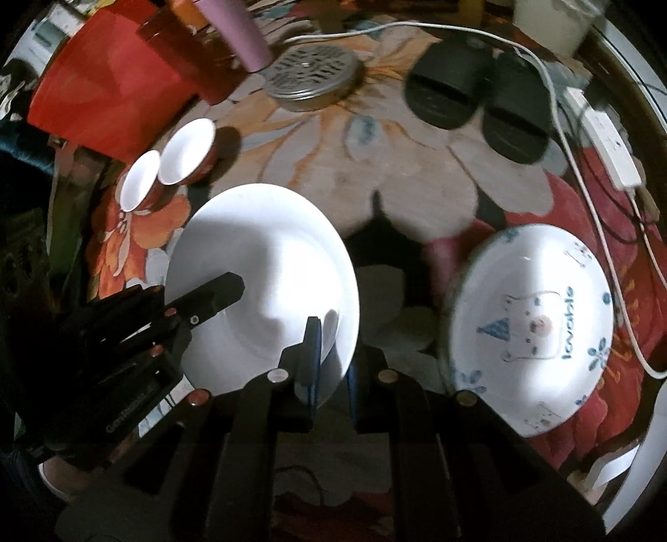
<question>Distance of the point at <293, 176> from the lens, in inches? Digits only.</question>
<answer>11.5</answer>
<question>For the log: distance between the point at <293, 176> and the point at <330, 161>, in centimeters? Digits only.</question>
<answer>4.8</answer>
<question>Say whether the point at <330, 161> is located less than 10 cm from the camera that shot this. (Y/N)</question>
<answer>N</answer>
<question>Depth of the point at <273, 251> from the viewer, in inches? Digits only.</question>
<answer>5.4</answer>
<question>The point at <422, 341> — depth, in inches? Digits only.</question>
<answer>9.0</answer>
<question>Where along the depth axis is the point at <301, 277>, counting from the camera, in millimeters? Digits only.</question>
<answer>136</answer>
